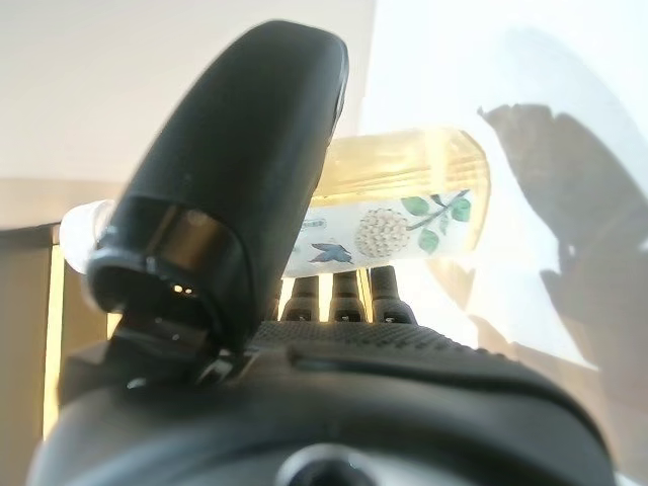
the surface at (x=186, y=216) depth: 52 millimeters
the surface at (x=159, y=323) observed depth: 58 millimeters
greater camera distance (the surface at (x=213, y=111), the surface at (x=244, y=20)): the surface at (x=244, y=20)
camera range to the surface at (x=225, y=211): 54 millimeters
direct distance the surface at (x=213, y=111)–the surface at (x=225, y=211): 21 millimeters
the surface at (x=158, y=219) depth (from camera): 51 millimeters
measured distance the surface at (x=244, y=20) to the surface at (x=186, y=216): 284 millimeters
